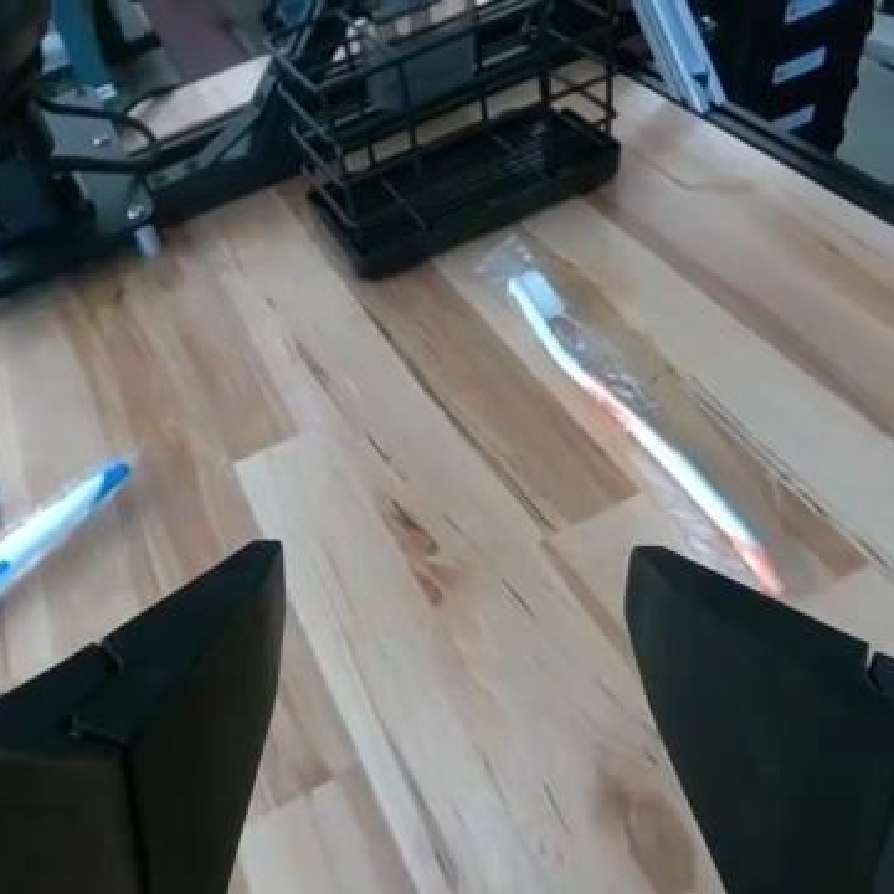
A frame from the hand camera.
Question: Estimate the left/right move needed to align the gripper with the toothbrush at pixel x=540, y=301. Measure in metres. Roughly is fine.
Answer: Approximately 0.06 metres to the right.

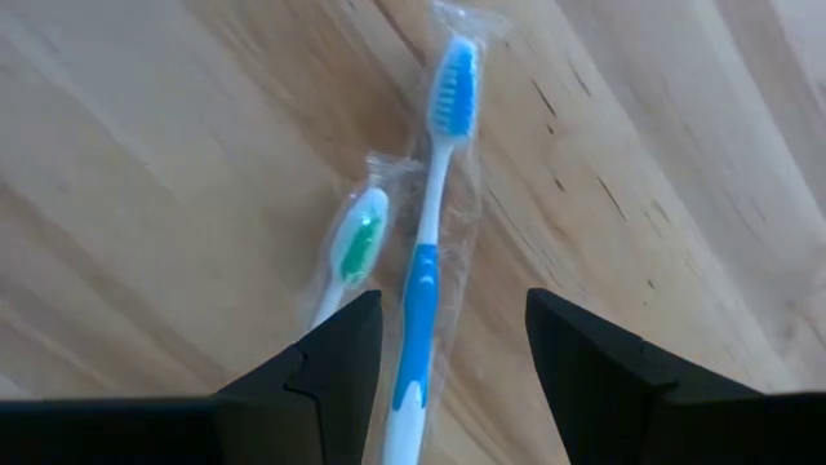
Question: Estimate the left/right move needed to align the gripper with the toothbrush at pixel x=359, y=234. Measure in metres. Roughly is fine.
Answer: Approximately 0.03 metres to the left.

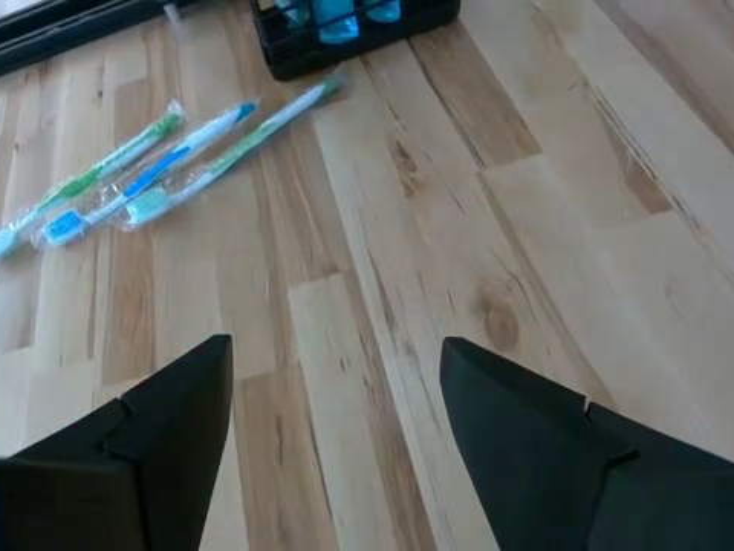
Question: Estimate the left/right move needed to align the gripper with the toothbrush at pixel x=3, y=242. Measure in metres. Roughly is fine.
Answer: Approximately 0.23 metres to the left.

